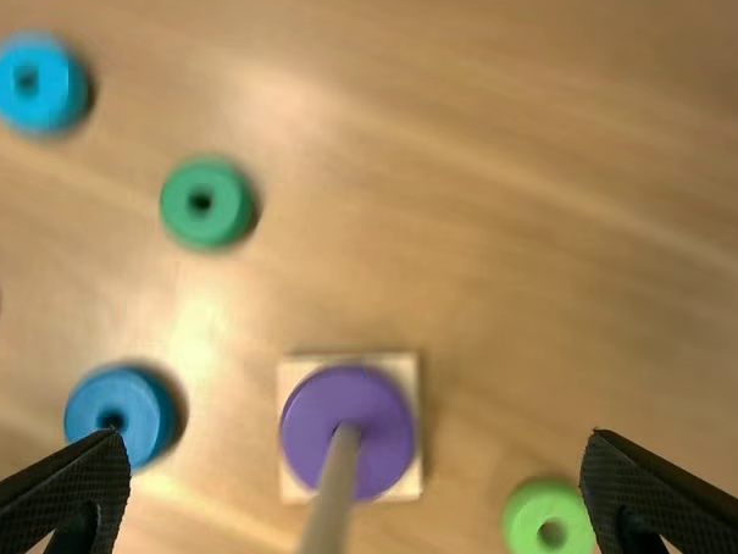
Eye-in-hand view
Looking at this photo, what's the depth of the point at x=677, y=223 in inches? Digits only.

12.0

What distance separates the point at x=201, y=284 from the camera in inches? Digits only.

12.0

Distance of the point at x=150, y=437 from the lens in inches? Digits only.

11.0

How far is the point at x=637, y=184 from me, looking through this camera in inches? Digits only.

12.1

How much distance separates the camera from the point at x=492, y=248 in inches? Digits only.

12.0

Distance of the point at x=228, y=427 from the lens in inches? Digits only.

11.8

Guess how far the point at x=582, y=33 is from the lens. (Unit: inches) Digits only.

12.3

